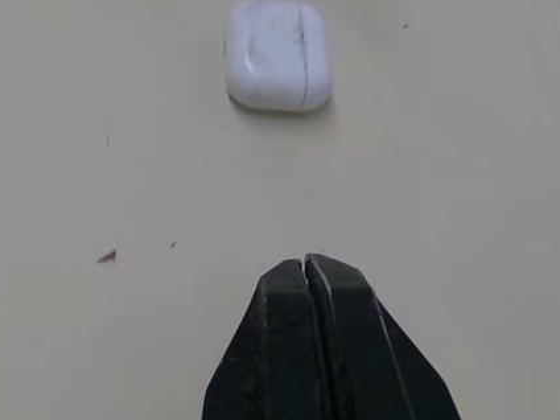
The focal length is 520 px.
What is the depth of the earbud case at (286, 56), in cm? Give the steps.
True span: about 4.5 cm
Endpoints: (225, 56), (330, 56)
Span in the image = 330 - 225 = 105 px
Distance from the camera = focal length * true span / span in the image = 520 * 4.5 / 105 = 22.3 cm
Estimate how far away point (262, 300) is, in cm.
7.6
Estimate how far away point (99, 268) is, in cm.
17.6
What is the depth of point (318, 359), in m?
0.067
